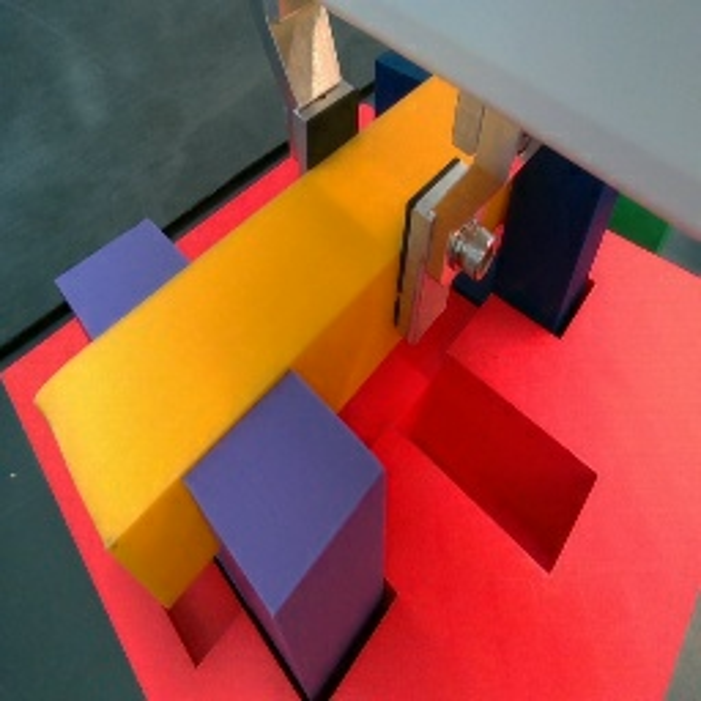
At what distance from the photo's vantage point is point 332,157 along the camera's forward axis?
135mm

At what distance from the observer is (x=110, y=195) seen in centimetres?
29.4

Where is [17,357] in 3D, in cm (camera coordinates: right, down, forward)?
(-20.2, 0.2, 26.5)

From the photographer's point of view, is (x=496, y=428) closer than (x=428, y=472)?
No

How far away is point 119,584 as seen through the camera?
0.435 feet

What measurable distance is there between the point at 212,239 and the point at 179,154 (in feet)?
0.43

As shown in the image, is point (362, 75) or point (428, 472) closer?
point (428, 472)

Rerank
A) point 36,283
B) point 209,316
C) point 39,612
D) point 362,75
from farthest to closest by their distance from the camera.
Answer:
point 362,75 → point 36,283 → point 39,612 → point 209,316

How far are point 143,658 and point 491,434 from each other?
0.13 metres

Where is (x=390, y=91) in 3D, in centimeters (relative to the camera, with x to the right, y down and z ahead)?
(2.1, -8.4, 18.3)

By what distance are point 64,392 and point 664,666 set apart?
0.16m

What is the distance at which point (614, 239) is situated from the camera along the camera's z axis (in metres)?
0.20

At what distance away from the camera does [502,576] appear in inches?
5.05

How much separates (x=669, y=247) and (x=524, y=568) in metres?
0.24

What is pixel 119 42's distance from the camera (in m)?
0.30

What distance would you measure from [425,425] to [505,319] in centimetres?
5.0

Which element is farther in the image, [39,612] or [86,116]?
[86,116]

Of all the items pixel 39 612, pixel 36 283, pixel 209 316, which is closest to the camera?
pixel 209 316

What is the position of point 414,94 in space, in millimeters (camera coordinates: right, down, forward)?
(26, -70, 153)

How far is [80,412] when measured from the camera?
0.311 ft

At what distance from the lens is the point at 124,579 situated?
13.3 cm

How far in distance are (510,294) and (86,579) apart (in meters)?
0.21

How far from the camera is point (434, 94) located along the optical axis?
153mm
